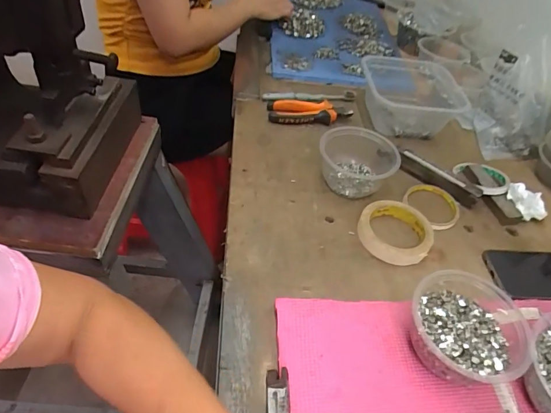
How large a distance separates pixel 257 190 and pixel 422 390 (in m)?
0.323

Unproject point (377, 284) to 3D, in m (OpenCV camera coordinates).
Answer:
(0.124, 0.095, 0.484)

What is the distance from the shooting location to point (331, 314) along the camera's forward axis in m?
0.442

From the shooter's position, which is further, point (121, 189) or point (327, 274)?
point (121, 189)

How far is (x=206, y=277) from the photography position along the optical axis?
3.512ft

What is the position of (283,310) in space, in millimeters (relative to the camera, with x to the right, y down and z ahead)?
(9, 112, 433)

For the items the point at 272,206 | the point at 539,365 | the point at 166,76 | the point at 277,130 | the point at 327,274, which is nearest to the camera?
the point at 539,365

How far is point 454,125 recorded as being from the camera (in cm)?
68.8

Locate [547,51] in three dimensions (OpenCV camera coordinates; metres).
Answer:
(0.477, -0.272, 0.689)

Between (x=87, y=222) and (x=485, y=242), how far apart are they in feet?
1.802

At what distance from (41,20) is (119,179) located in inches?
8.93

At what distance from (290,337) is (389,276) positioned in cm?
16.1

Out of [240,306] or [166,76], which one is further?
[166,76]

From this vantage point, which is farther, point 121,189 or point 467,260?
point 121,189

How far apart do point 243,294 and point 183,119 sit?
1.858 ft

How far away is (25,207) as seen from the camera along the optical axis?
0.541 metres

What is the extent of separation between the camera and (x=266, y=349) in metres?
0.416

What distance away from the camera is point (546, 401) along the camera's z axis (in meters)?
0.368

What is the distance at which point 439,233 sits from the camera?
558mm

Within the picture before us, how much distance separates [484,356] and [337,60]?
2.184ft

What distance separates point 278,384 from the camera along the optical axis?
1.249 feet

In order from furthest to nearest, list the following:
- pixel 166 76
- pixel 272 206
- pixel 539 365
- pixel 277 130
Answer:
1. pixel 166 76
2. pixel 277 130
3. pixel 272 206
4. pixel 539 365

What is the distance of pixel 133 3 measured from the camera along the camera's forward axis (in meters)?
0.783
